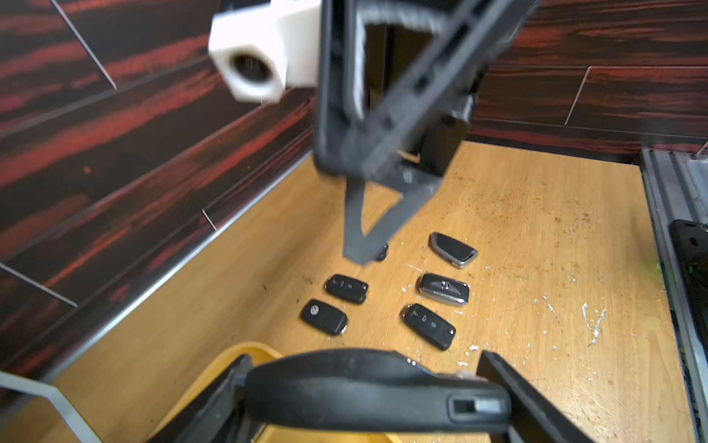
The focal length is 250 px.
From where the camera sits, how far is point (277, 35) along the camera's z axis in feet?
0.38

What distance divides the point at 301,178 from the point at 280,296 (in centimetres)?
30.4

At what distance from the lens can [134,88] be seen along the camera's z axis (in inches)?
14.55

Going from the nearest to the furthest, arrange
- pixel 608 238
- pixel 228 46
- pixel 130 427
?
pixel 228 46 < pixel 130 427 < pixel 608 238

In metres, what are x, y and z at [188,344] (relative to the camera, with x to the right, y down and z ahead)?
(-0.256, 0.165, 0.364)

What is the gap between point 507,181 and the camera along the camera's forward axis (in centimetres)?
51.6

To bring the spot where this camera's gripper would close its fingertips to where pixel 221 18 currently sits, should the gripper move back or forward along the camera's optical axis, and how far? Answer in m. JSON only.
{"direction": "forward", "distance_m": 0.021}

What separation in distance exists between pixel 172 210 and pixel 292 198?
8.79 inches

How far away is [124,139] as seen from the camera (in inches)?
14.83

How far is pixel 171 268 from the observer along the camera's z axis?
0.47m

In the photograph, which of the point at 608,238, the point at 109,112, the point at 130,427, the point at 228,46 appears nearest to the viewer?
the point at 228,46

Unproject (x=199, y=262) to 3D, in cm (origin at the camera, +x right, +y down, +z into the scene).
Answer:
(-30.9, 6.7, 46.8)

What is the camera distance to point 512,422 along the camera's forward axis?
0.07 meters

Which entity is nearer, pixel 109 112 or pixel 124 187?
pixel 109 112

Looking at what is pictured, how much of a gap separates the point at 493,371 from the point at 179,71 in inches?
21.91

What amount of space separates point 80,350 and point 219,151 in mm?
372

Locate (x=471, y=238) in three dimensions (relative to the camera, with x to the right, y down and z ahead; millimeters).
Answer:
(188, 23, 429)

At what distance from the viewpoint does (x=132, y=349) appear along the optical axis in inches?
14.50

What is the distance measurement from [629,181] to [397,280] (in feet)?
1.56

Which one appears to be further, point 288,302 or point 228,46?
point 288,302

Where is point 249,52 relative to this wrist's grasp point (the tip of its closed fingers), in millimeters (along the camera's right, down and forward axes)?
(-53, -126, 21)

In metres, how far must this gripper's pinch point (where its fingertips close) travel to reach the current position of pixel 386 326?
0.27

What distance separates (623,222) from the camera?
408 mm

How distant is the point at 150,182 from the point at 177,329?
9.20 inches

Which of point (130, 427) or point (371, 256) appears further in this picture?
point (130, 427)

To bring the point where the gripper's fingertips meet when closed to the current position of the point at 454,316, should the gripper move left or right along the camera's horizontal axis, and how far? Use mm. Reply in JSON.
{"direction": "right", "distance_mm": 126}

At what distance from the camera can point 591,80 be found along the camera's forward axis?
48.4 cm
